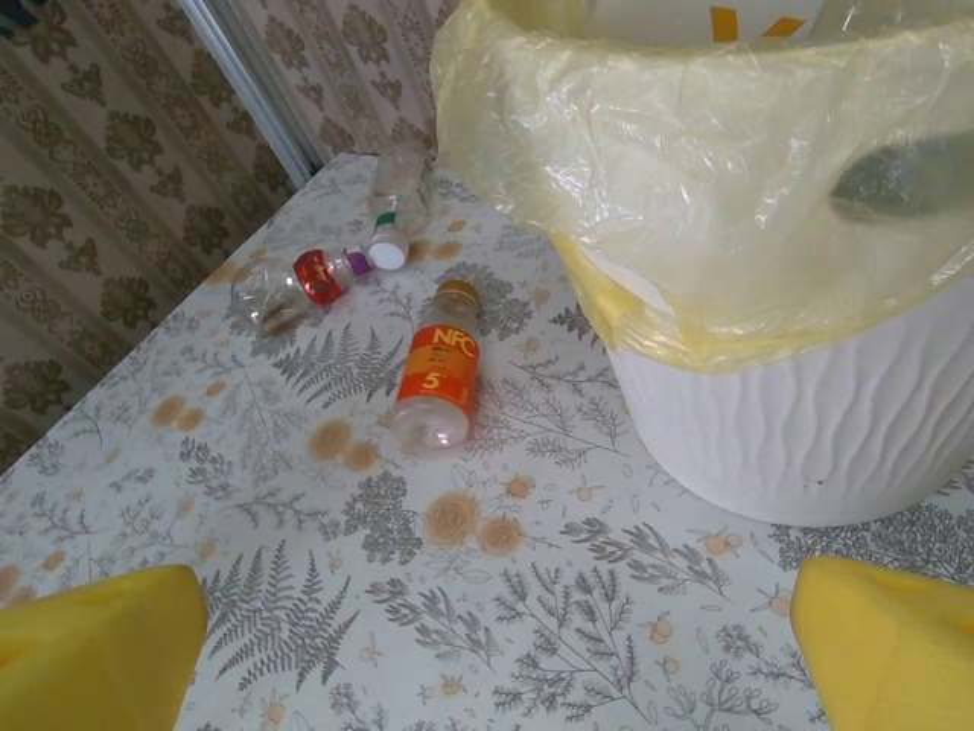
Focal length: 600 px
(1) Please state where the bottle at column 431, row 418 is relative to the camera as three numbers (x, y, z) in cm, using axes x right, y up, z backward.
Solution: (-4.4, -3.9, -43.9)
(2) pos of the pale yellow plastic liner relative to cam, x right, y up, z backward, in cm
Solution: (6.8, 4.3, -15.7)
